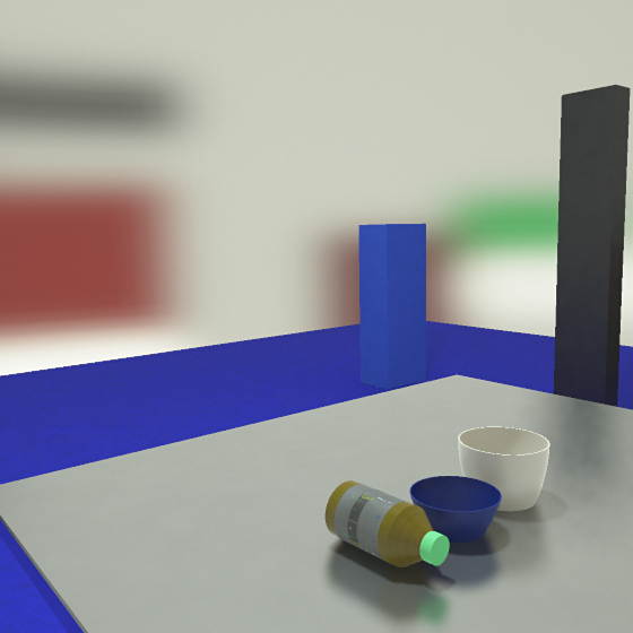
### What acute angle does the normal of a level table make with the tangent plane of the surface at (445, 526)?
23 deg

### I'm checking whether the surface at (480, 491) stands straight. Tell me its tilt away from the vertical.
19 deg

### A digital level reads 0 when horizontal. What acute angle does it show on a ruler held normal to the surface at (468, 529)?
24 deg

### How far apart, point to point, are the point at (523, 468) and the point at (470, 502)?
7.6 centimetres

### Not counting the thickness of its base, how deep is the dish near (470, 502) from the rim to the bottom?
4.0 centimetres

